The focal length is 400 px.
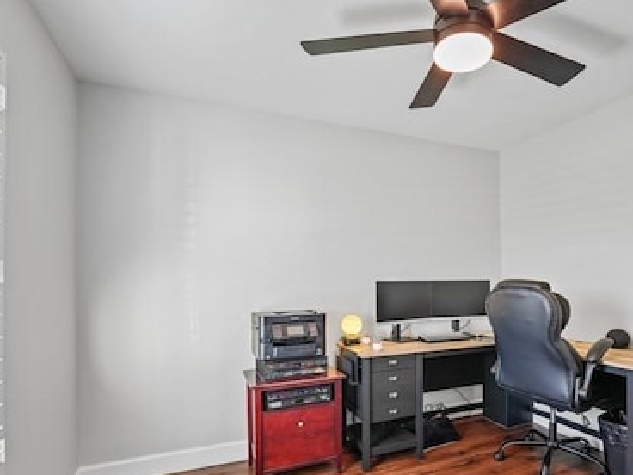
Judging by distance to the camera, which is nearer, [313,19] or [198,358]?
[313,19]

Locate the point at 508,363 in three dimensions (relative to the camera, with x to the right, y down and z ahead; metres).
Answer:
(1.26, 0.83, 2.34)

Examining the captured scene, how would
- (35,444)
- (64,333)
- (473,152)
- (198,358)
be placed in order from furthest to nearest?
(473,152), (198,358), (64,333), (35,444)

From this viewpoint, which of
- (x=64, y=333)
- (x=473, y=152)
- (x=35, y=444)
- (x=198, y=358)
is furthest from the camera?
(x=473, y=152)

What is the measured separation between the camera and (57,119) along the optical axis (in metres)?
2.37

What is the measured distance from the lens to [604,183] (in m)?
2.64

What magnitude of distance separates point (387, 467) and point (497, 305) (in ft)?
4.23

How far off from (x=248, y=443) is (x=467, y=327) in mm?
1986

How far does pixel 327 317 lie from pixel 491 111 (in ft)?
6.41

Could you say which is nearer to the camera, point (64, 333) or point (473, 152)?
point (64, 333)

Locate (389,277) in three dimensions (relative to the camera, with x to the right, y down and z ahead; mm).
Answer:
(638, 353, 3216)

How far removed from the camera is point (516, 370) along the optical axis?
228 centimetres

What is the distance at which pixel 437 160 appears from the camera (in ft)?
11.4

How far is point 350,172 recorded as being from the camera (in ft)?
10.5

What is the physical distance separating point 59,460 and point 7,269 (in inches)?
44.4

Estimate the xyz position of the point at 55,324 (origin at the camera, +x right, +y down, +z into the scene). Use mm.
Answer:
(-1271, 463, 2202)

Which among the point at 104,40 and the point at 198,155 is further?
the point at 198,155

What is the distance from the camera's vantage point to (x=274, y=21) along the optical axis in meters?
2.06

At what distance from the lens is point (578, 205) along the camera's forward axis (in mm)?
2842

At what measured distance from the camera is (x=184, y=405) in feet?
8.82

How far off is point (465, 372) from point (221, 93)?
2831mm

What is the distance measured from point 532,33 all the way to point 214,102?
2017mm

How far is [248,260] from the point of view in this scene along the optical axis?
115 inches
